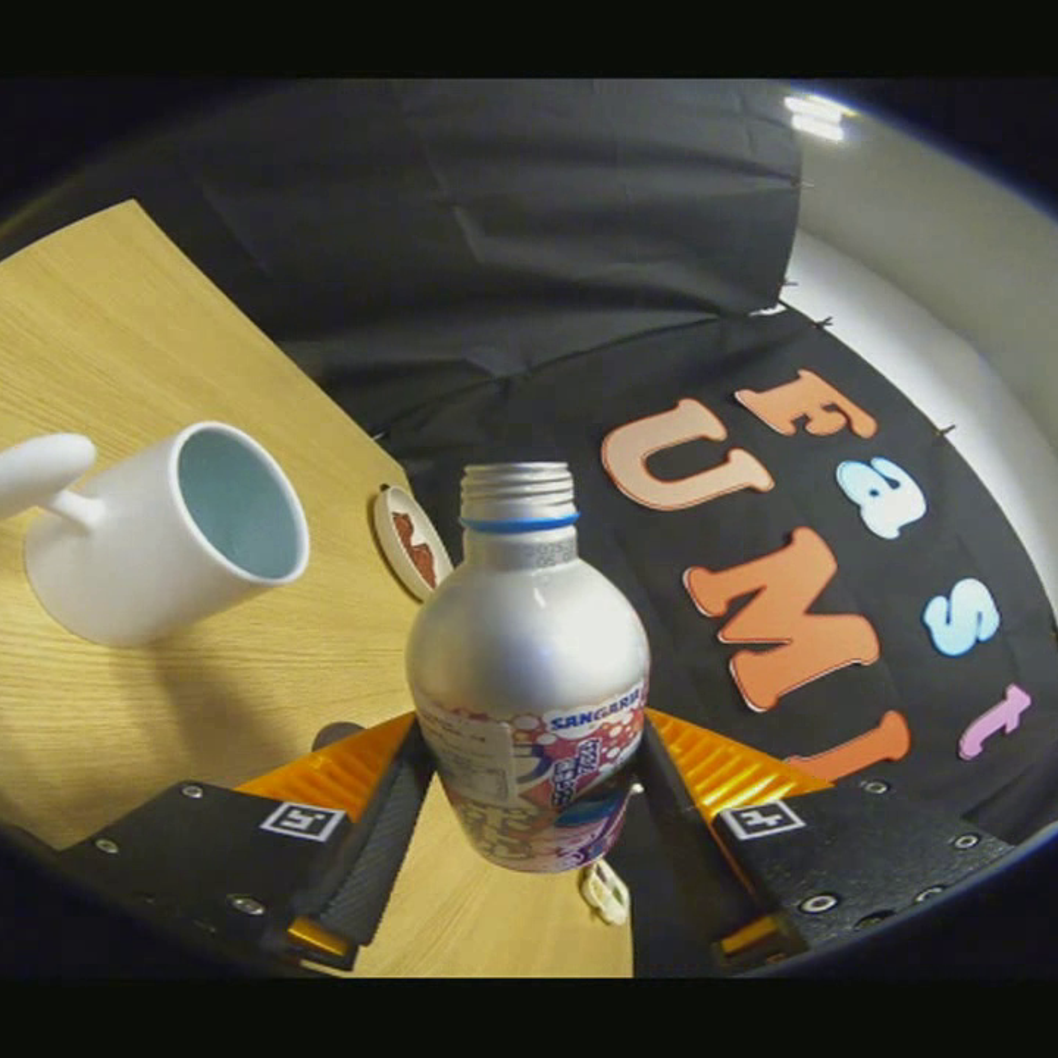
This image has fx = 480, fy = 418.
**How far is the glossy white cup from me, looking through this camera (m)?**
0.118

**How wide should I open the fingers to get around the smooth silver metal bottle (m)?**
0.060

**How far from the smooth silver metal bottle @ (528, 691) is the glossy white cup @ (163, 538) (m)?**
0.119

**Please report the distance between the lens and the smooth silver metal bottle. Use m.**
0.101

